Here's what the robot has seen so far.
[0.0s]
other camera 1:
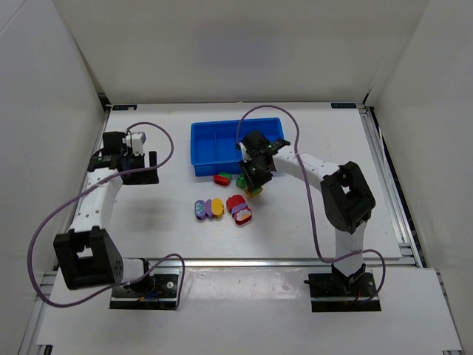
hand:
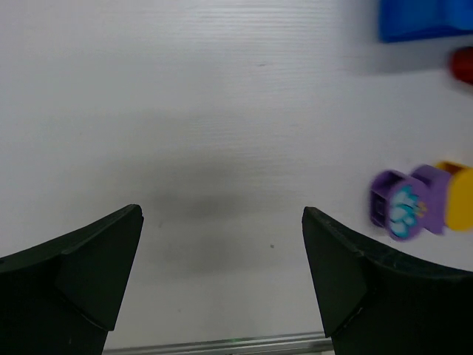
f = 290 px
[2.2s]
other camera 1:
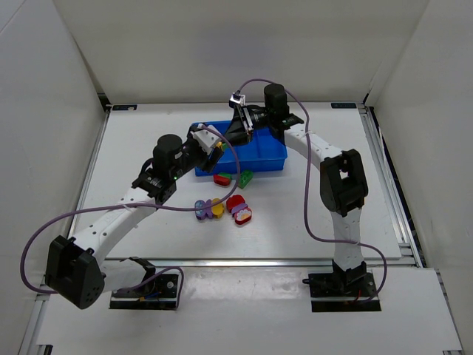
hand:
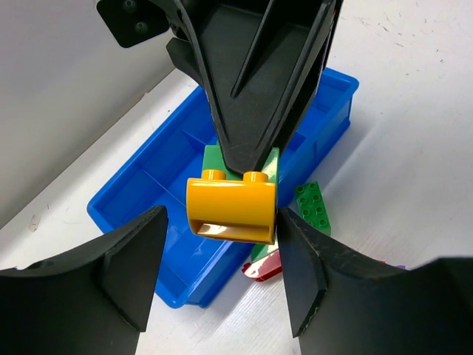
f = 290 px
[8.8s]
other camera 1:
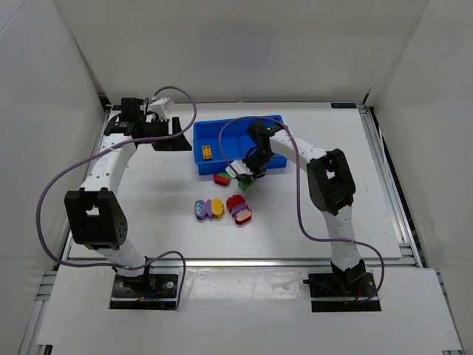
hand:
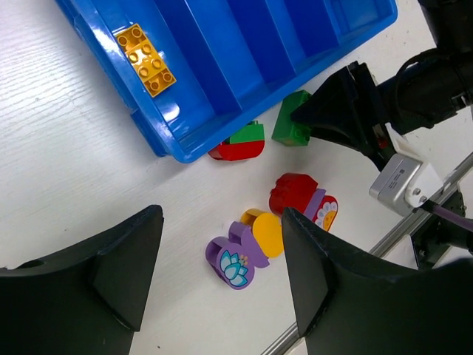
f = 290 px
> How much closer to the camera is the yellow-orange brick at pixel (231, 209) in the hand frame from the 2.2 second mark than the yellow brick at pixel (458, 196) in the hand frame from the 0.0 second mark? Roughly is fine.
16 centimetres
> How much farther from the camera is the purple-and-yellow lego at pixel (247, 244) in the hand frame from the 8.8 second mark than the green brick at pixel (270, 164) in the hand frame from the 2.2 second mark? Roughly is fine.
23 centimetres
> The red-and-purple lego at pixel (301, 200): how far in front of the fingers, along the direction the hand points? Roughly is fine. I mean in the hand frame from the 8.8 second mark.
14 centimetres
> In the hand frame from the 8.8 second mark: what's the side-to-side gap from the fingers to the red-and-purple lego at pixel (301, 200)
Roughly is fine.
10 centimetres to the right
